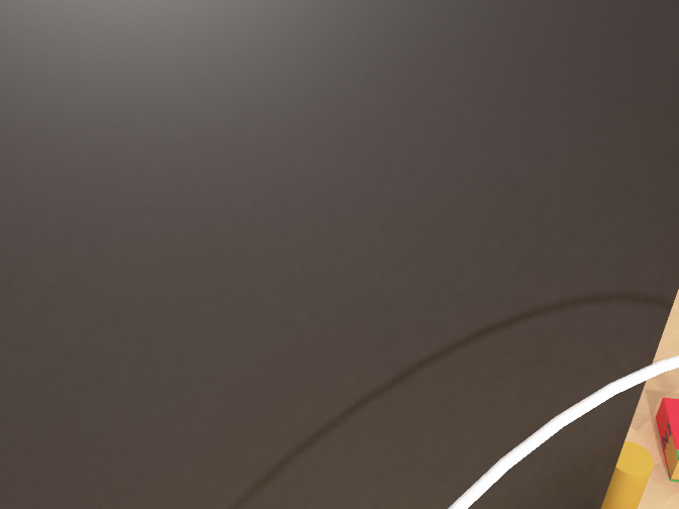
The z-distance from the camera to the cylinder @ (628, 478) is 25.3 in.
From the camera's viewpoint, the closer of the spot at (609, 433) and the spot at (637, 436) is the spot at (609, 433).
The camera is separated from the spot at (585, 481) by 23.7 in.
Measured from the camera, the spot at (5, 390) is 11.2 in away.
